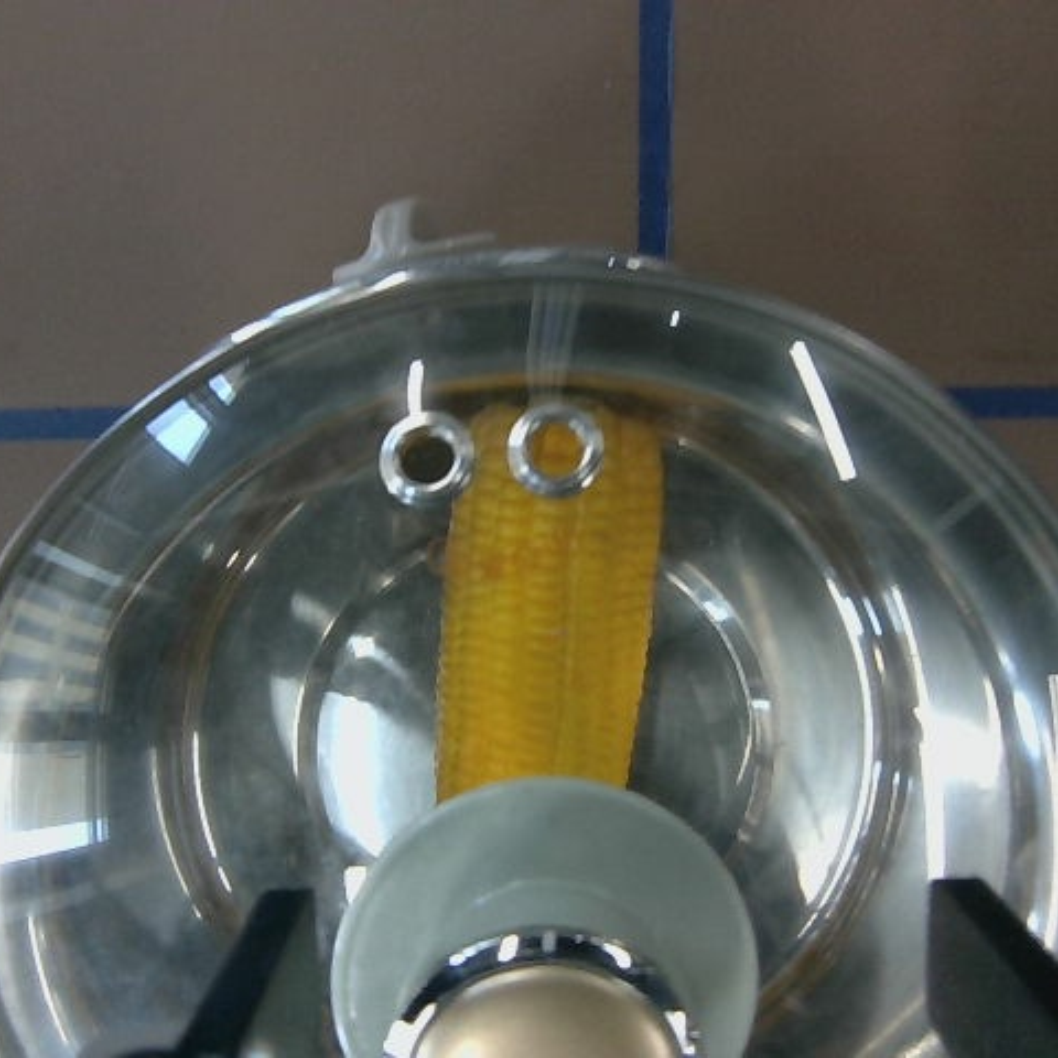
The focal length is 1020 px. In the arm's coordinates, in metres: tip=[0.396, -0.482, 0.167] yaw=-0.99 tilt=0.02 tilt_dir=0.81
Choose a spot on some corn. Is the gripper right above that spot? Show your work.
Corn: at (549, 578)
Where the gripper would land: (615, 905)
Error right in the picture ≈ -0.010 m
Error up in the picture ≈ 0.043 m
Picture right, in the arm's axes = (cos(yaw), sin(yaw)) = (cos(-0.99), sin(-0.99)) = (0.549, -0.836)
Picture up, in the arm's axes = (-sin(yaw), cos(yaw)) = (0.836, 0.549)
Move = error right · picture right + error up · picture up = -0.010 · (0.549, -0.836) + 0.043 · (0.836, 0.549) = (0.030, 0.032) m
Target = tip + move = (0.396, -0.482) + (0.030, 0.032) = (0.426, -0.450) m
Length of the move = √(0.030² + 0.032²) = 0.044 m
Lined up (within 0.02 m)? 0.044 ≥ 0.02, so no
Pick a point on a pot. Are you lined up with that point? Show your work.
Pot: at (893, 695)
Where the gripper would land: (615, 905)
Error right in the picture ≈ 0.076 m
Error up in the picture ≈ 0.009 m
Picture right, in the arm's axes = (cos(yaw), sin(yaw)) = (cos(-0.99), sin(-0.99)) = (0.549, -0.836)
Picture up, in the arm's axes = (-sin(yaw), cos(yaw)) = (0.836, 0.549)
Move = error right · picture right + error up · picture up = 0.076 · (0.549, -0.836) + 0.009 · (0.836, 0.549) = (0.049, -0.059) m
Target = tip + move = (0.396, -0.482) + (0.049, -0.059) = (0.445, -0.541) m
Length of the move = √(0.049² + (-0.059)²) = 0.077 m
Lined up (within 0.02 m)? 0.077 ≥ 0.02, so no
